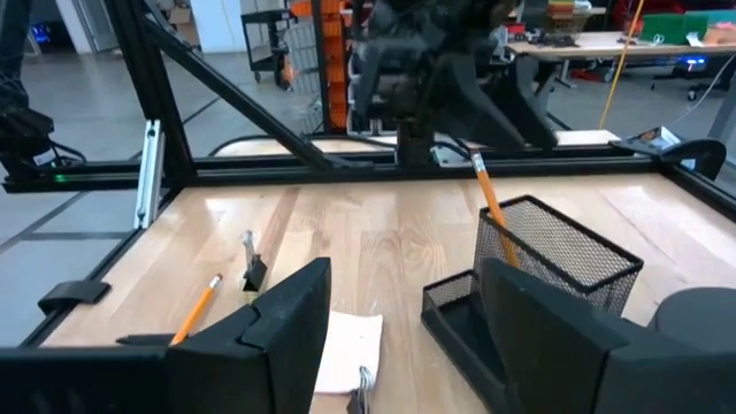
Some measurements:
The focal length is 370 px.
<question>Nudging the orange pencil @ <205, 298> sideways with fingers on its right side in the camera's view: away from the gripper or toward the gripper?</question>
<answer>away from the gripper</answer>
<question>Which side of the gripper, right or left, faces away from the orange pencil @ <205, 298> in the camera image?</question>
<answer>right</answer>
